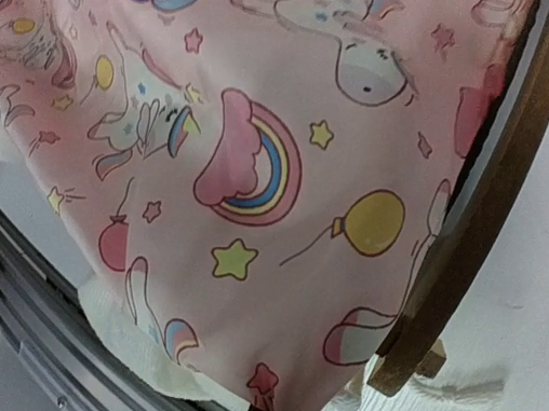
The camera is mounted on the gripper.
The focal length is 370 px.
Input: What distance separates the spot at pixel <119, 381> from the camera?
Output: About 26 cm from the camera.
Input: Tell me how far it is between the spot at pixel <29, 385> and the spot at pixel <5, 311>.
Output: Straight line: 9 cm.
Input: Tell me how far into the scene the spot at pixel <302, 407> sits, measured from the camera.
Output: Approximately 8 cm.
